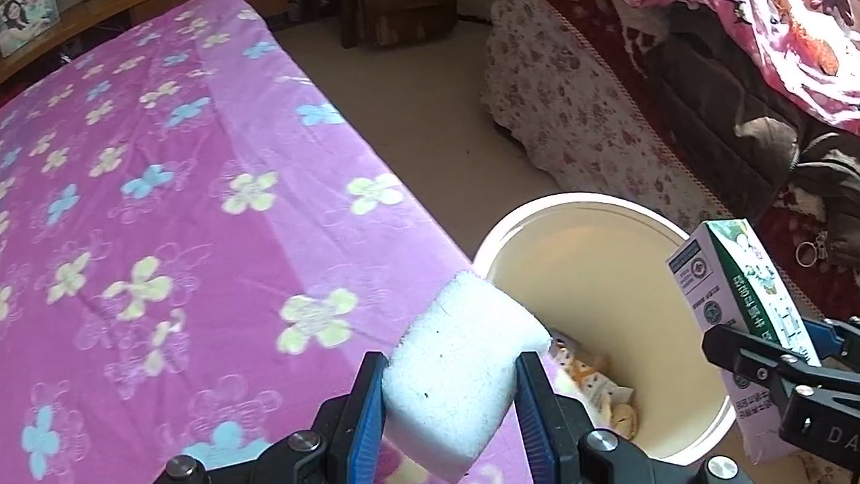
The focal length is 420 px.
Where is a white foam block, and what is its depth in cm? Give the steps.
Location: (449, 377)
Endpoints: (402, 340), (508, 408)
Span in pixels = √((508 − 402)² + (408 − 340)²) = 126 px
Physical span ≈ 3.5 cm
Distance = focal length × physical span / span in pixels = 420 × 3.5 / 126 = 11.7 cm
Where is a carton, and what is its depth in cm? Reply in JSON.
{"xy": [722, 267], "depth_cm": 15.7}
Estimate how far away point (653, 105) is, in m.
0.532
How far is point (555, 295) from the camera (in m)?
0.479
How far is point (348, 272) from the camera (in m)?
0.212
